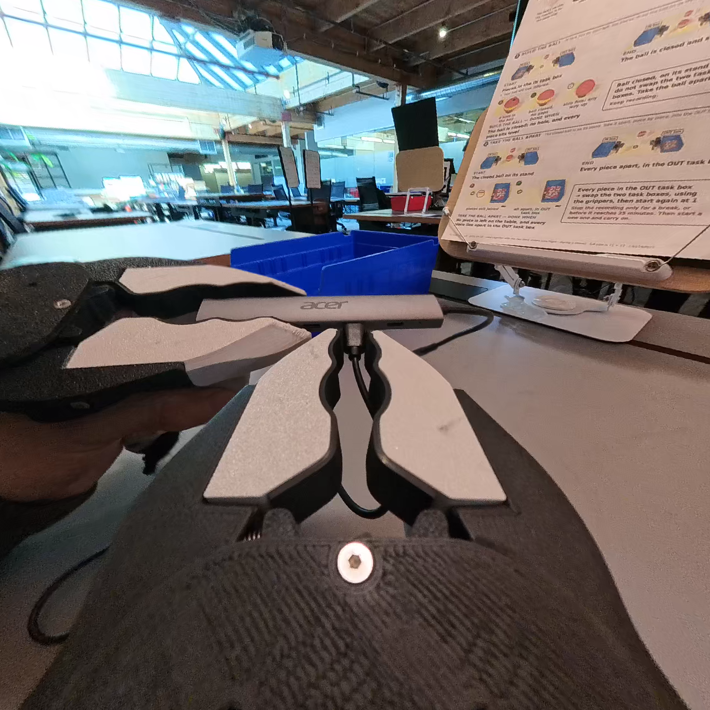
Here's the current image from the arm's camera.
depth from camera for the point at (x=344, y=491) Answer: 0.194 m.
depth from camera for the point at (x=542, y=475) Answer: 0.069 m.
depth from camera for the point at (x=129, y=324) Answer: 0.127 m.
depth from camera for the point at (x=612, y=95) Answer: 0.345 m.
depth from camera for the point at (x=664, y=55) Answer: 0.321 m.
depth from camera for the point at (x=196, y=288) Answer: 0.150 m.
